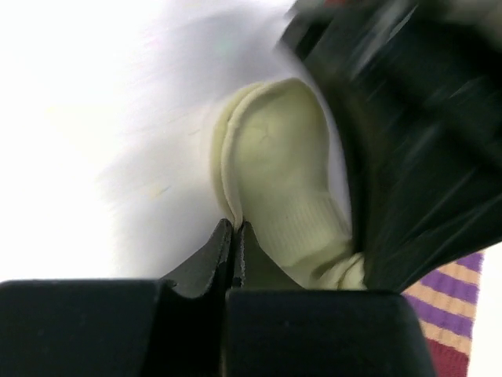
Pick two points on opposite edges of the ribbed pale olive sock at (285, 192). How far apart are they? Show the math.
Physical size ~ 5.8 cm
Opposite edges: (223, 209), (327, 181)
Size in pixels = sqrt((327 - 223)**2 + (209 - 181)**2) = 108 px
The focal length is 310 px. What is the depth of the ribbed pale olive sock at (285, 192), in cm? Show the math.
Depth = focal length * physical size / size in pixels = 310 * 5.8 / 108 = 16.6 cm
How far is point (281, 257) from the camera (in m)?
0.154
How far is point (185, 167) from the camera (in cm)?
15.0
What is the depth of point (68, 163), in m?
0.133
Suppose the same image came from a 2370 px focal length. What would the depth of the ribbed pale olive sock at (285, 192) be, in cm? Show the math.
Depth = focal length * physical size / size in pixels = 2370 * 5.8 / 108 = 127.3 cm
